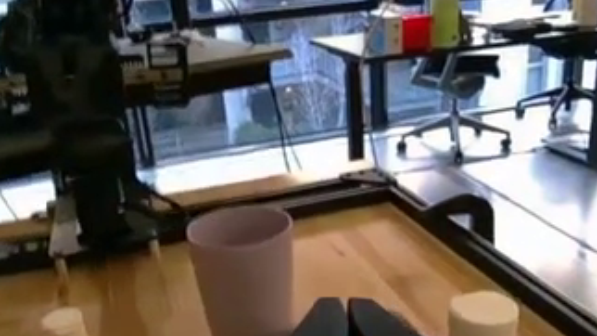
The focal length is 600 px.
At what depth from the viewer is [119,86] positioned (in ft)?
1.632

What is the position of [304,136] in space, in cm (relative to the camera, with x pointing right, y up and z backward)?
(4.1, 19.6, -387.5)

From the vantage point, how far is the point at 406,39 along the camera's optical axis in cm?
240.7

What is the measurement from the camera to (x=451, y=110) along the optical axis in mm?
3671

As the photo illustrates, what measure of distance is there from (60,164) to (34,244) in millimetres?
115

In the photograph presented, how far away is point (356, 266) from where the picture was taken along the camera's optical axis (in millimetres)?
636

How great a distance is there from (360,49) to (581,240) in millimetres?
1229

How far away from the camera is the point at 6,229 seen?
0.793m

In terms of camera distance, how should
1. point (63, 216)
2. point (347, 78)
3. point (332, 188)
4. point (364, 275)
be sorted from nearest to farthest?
1. point (364, 275)
2. point (63, 216)
3. point (332, 188)
4. point (347, 78)

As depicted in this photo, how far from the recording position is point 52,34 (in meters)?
0.500

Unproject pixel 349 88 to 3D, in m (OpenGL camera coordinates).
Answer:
(0.228, 0.353, -2.732)

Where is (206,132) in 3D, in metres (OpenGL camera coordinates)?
(-0.574, 0.215, -3.790)

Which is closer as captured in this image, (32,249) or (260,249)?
(260,249)

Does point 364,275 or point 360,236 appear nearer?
point 364,275

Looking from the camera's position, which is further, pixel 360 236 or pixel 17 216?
pixel 17 216

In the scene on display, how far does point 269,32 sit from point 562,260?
217.9 cm

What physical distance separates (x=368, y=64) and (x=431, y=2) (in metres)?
0.347

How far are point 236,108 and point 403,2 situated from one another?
1206 mm

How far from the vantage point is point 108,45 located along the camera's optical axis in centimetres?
51.4

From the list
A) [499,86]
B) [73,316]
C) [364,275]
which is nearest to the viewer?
[73,316]

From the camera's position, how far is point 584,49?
10.381 feet

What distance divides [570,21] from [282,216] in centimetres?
266.8

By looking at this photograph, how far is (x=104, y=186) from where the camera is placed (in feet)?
2.258
